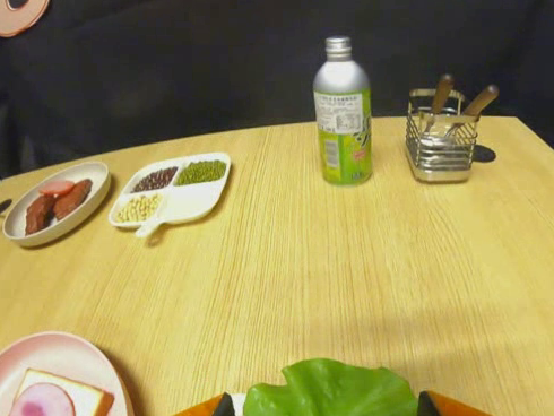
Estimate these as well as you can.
Width of the green-labelled bottle at x=343, y=114 please.
approx. 0.06 meters

Tell me how far into the scene the green-labelled bottle at x=343, y=114 sits, measured from the camera.
approx. 0.37 meters

Based on this photo, what's the distance between the table at x=386, y=279 and the green-labelled bottle at x=343, y=114?
approx. 0.20 meters

